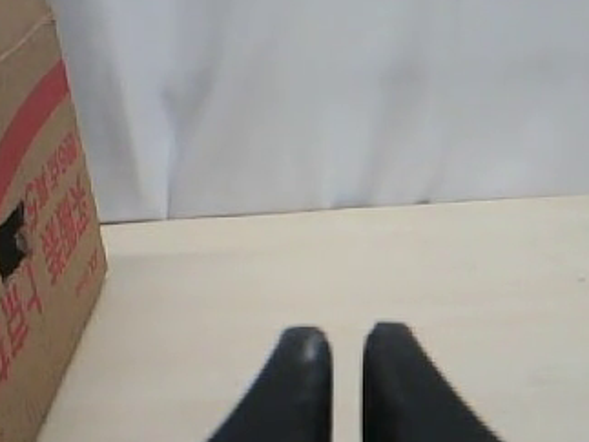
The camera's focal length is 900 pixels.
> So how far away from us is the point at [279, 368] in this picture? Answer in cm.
Roughly 10.3 centimetres
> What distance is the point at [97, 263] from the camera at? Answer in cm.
Roughly 58.9 centimetres
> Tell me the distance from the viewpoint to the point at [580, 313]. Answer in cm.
Roughly 55.4 centimetres
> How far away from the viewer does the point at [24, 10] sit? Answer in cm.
Roughly 48.7 centimetres
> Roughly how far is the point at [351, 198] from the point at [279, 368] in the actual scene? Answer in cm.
Roughly 60.9 centimetres
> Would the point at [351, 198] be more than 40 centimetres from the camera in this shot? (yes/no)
Yes
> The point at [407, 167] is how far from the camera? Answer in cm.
Roughly 70.0 centimetres
